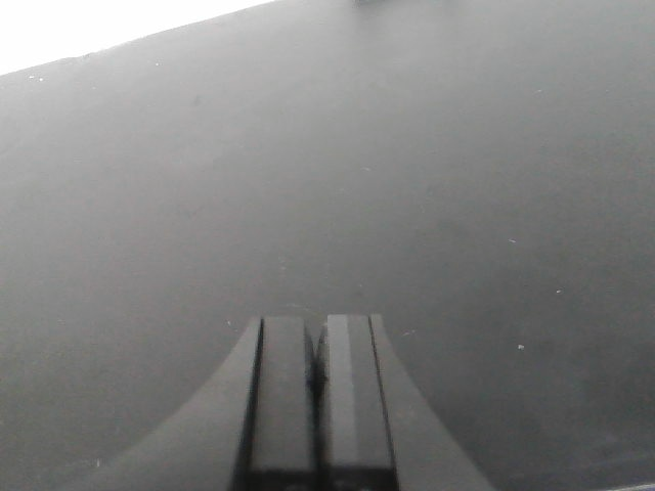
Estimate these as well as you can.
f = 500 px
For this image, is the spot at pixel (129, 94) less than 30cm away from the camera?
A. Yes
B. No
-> B
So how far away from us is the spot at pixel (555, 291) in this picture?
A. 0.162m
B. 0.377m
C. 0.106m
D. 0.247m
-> D
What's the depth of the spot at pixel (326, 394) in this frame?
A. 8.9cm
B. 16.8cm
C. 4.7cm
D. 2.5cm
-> A
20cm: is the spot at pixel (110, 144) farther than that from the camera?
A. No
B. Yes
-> B
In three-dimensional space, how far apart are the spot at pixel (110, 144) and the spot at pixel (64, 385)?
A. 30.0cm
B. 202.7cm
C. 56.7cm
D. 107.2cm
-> A
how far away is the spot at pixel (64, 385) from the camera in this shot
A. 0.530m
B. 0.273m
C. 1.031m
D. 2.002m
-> B
